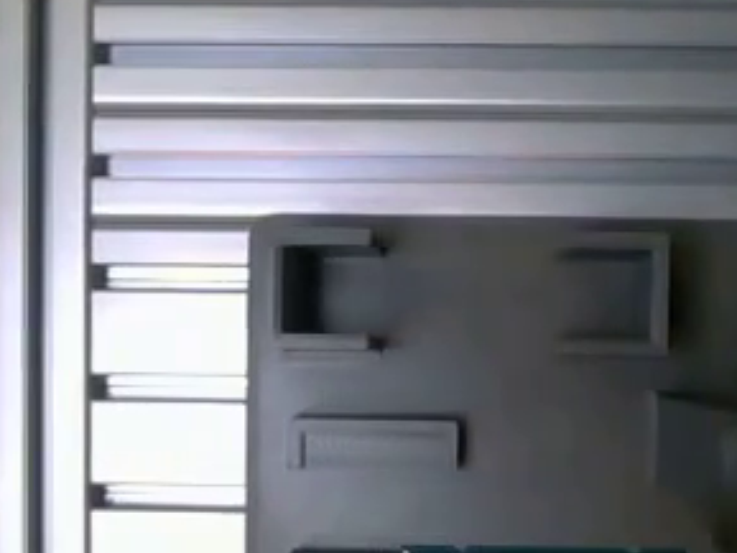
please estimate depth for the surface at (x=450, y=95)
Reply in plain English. It's 14.3 inches away.
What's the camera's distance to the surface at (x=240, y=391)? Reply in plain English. The depth is 14.4 inches.
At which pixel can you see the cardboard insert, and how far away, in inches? I can't answer that: there isn't a cardboard insert in the photo.
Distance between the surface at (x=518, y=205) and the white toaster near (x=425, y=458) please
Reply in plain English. This photo doesn't show any white toaster.
